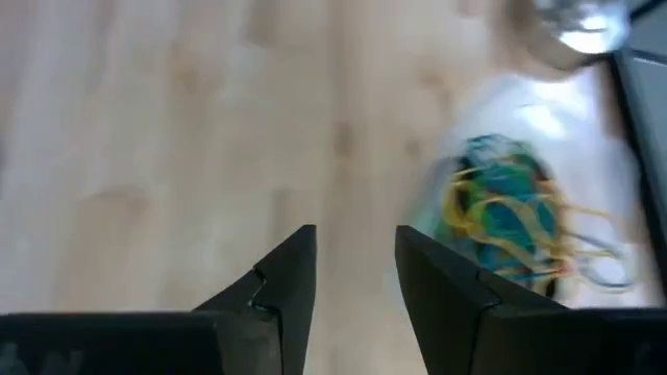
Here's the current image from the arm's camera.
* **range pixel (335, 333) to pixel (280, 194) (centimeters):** 11.4
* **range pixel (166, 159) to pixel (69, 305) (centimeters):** 11.2
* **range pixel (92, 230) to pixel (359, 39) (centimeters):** 27.5
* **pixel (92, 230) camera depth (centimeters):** 22.9
